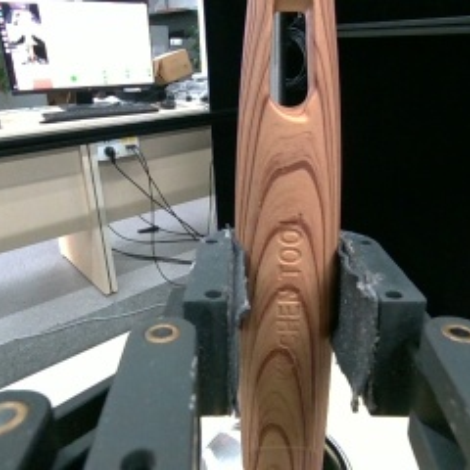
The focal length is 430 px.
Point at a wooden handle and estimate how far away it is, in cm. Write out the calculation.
Position in the image: (288, 136)
Edges: (237, 235), (337, 235)
Size in the image = 337 - 237 = 100 px
Actual size: about 2.3 cm
Distance from the camera = focal length * actual size / size in the image = 430 * 2.3 / 100 = 9.9 cm
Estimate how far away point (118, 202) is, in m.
1.647
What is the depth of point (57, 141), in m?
1.029
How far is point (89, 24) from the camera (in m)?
1.643
